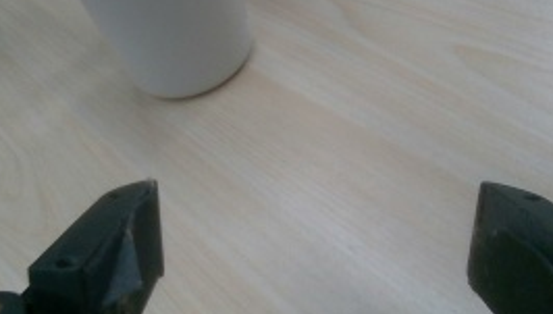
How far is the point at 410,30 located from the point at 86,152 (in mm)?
176

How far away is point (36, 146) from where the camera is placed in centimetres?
23.8

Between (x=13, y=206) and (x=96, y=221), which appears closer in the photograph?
(x=96, y=221)

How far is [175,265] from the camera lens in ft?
0.574

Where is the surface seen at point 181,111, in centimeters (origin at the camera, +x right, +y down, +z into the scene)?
(-4.8, -2.3, 23.1)

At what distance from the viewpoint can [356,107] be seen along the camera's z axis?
20.8 cm

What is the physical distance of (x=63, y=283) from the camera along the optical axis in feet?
0.211

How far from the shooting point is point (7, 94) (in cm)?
27.5

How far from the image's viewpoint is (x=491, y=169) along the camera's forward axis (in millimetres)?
174

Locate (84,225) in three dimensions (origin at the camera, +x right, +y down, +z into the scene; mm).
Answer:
(-33, 12, 78)

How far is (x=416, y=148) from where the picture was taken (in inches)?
7.36

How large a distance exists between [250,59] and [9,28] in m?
0.200

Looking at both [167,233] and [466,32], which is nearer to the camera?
[167,233]

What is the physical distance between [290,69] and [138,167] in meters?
0.090

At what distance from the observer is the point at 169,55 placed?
0.694 ft

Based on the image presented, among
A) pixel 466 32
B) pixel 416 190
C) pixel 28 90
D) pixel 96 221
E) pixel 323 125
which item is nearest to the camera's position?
pixel 96 221

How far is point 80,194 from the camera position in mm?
209

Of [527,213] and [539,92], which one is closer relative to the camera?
[527,213]

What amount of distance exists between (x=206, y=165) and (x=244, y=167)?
18mm

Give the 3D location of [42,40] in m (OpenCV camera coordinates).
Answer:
(-0.157, -0.078, 0.305)

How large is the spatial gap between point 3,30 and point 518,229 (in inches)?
14.16

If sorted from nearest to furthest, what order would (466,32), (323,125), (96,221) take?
(96,221)
(323,125)
(466,32)
